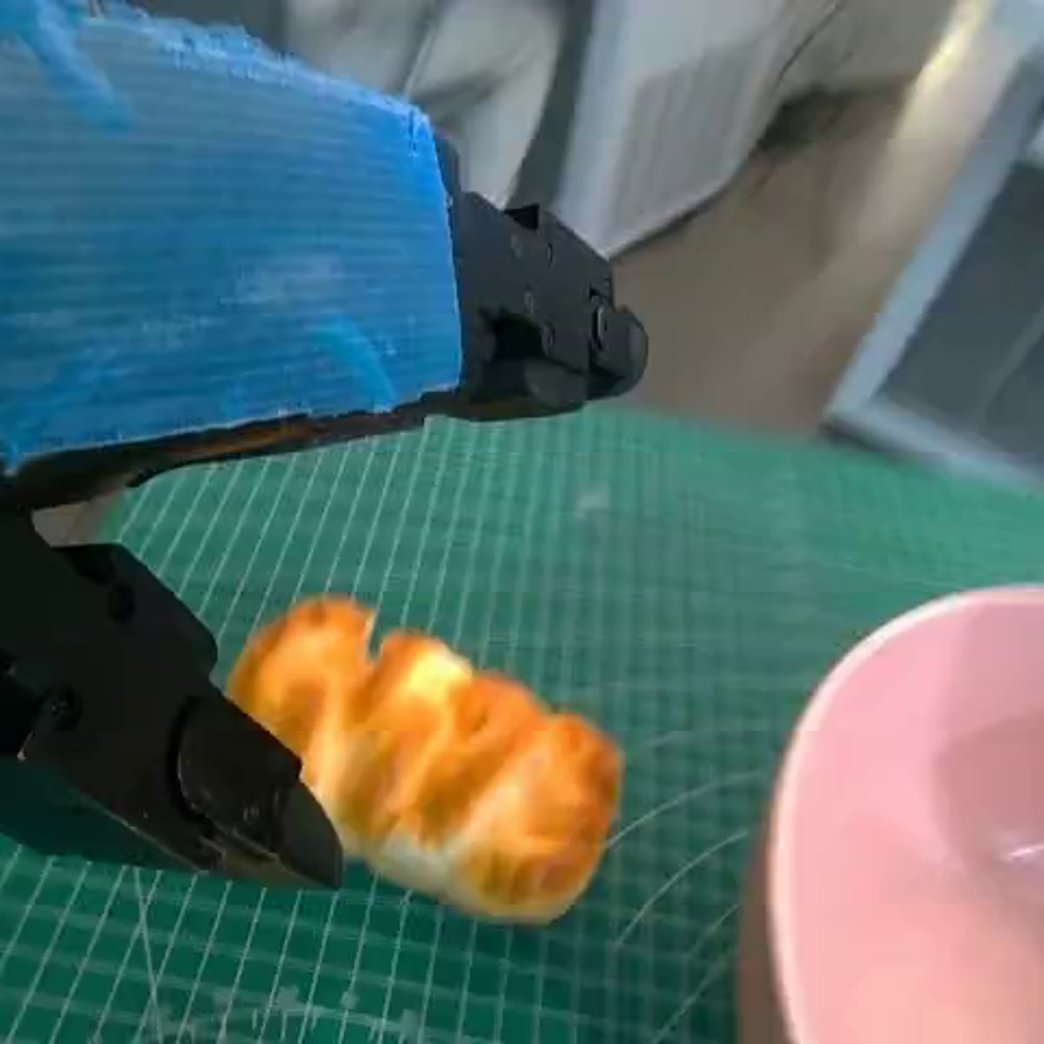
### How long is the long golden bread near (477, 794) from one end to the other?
11.0 cm

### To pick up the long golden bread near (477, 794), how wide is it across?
5.8 cm

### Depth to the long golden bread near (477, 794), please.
21.3 cm

